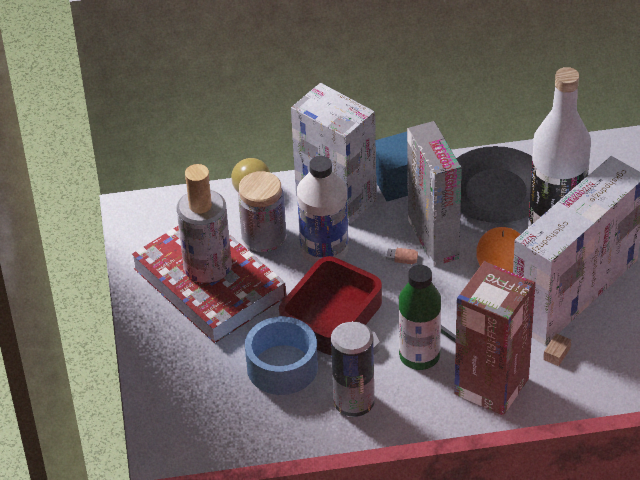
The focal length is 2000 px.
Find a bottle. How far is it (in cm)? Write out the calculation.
Location: (559, 148)
Opposite edges: (533, 146), (589, 150)
Apparent size = sqrt((589 - 533)**2 + (150 - 146)**2) = 56 px
Physical size ~ 7.3 cm
Distance = focal length * physical size / apparent size = 2000 * 7.3 / 56 = 260.7 cm
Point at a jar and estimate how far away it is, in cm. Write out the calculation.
Location: (262, 211)
Opposite edges: (258, 172), (265, 251)
Apparent size = sqrt((265 - 258)**2 + (251 - 172)**2) = 79 px
Physical size ~ 11.3 cm
Distance = focal length * physical size / apparent size = 2000 * 11.3 / 79 = 286.1 cm
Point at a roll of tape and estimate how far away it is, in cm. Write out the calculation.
Location: (279, 336)
Opposite edges: (281, 317), (281, 394)
Apparent size = 394 - 317 = 77 px
Physical size ~ 10.4 cm
Distance = focal length * physical size / apparent size = 2000 * 10.4 / 77 = 270.1 cm
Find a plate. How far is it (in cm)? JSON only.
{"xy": [495, 184], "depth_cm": 286.0}
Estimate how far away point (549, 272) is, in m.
2.553
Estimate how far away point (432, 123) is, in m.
2.697
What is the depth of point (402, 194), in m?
2.850
